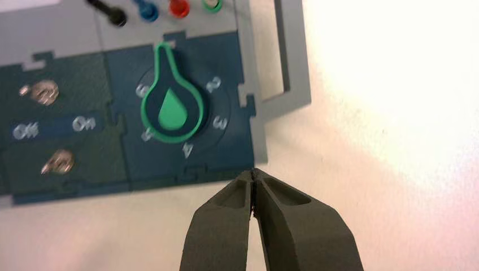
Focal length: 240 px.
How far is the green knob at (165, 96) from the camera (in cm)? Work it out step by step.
Real span ~ 3.8 cm
Opposite edges: (141, 112), (188, 82)
Span in the image = sqrt((188 - 141)**2 + (112 - 82)**2) = 56 px
Distance from the camera = focal length * real span / span in the image = 240 * 3.8 / 56 = 16.3 cm
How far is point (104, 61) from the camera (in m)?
0.18
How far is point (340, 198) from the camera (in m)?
0.28
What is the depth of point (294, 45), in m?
0.18
